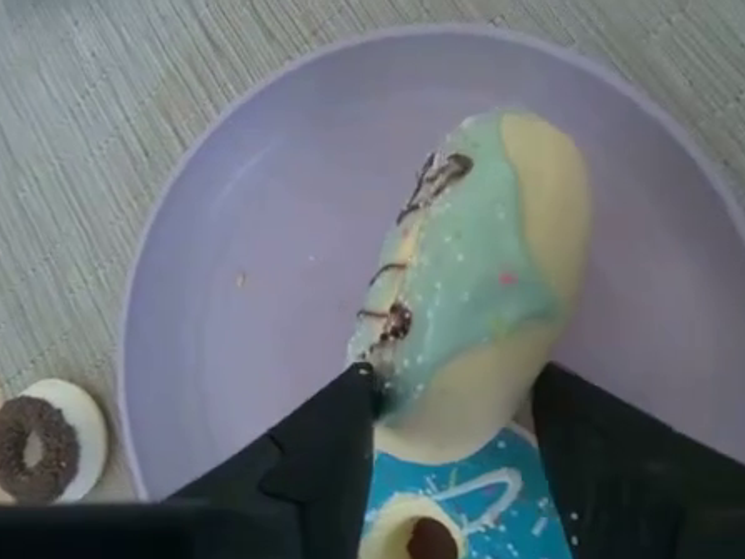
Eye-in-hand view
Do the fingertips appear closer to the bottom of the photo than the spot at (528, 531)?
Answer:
No.
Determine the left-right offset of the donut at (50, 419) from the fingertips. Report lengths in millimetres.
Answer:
About 152 millimetres to the left, I think.
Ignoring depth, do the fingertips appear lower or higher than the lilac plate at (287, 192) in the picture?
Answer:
In the picture, the fingertips appear lower than the lilac plate at (287, 192).
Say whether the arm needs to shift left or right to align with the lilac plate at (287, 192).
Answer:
Hmm, left.
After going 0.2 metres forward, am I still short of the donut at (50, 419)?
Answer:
no
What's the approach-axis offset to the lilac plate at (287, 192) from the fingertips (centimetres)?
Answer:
Looks like 9.6 centimetres.
